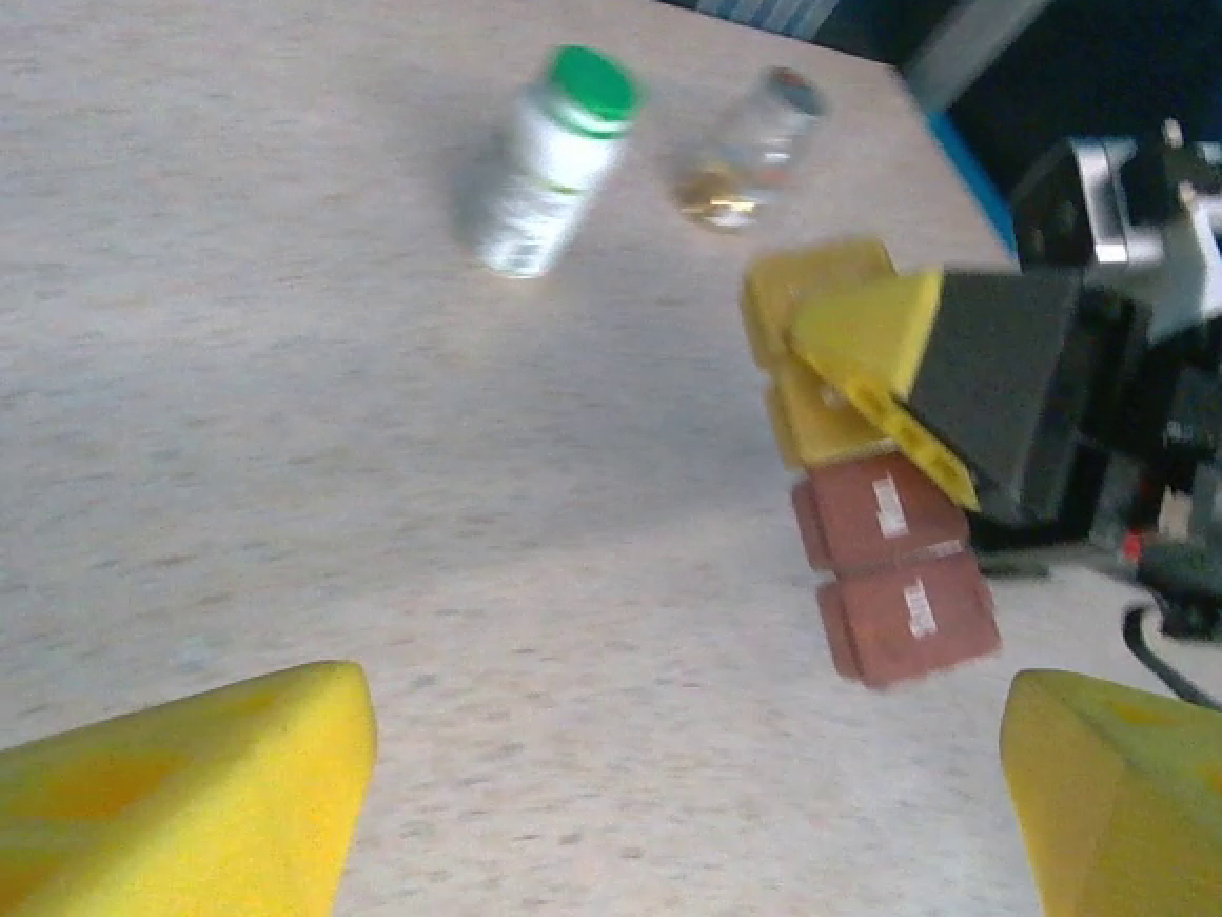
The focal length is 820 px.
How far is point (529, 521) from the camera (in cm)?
34.0
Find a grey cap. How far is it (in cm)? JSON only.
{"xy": [795, 91], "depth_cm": 45.0}
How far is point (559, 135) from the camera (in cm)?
33.6
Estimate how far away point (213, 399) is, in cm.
29.9
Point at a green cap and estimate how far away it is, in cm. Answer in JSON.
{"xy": [593, 87], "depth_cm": 33.3}
